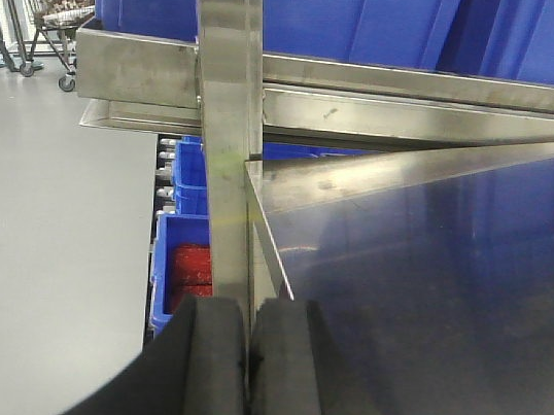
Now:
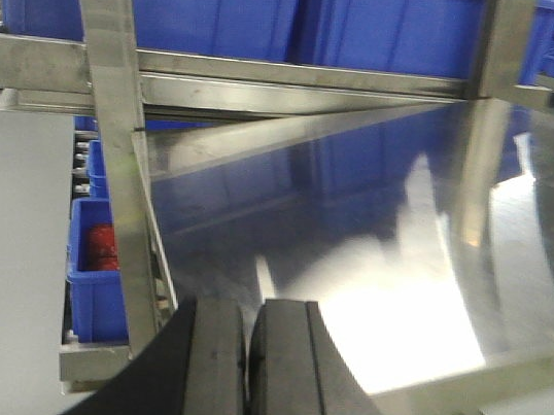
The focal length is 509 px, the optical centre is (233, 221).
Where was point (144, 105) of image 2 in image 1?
[264, 126]
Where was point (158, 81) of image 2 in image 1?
[285, 97]
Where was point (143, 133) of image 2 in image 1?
[260, 163]
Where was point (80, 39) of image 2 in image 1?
[191, 39]
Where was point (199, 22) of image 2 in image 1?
[335, 17]
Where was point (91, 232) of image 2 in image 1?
[176, 254]
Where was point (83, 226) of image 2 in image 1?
[167, 246]
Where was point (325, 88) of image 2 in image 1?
[499, 108]
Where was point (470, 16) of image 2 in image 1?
out of view
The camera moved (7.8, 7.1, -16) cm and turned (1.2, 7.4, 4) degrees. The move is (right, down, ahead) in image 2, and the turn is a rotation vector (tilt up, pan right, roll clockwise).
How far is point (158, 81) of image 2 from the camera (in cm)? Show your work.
Same point in image 1: (285, 97)
Lens distortion: small
With the camera's turn undone = (285, 97) rotated by (-1.2, -7.4, -4) degrees = (211, 108)
Parallax in x = 211 - 158 = 53 px
Pixels from centre = 211 - 233 = -22 px
Depth = (focal length × move right - pixels from centre × move ahead) / parallax = (509 × 7.8 - (-22) × (-16)) / 53 = (3970.2 - 352) / 53 = 3618.2 / 53 = 68.3 cm
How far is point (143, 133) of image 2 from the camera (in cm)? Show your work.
Same point in image 1: (260, 163)
Lens distortion: small
With the camera's turn undone = (260, 163) rotated by (-1.2, -7.4, -4) degrees = (190, 174)
Parallax in x = 190 - 143 = 47 px
Pixels from centre = 190 - 233 = -43 px
Depth = (focal length × move right - pixels from centre × move ahead) / parallax = (509 × 7.8 - (-43) × (-16)) / 47 = (3970.2 - 688) / 47 = 3282.2 / 47 = 69.8 cm
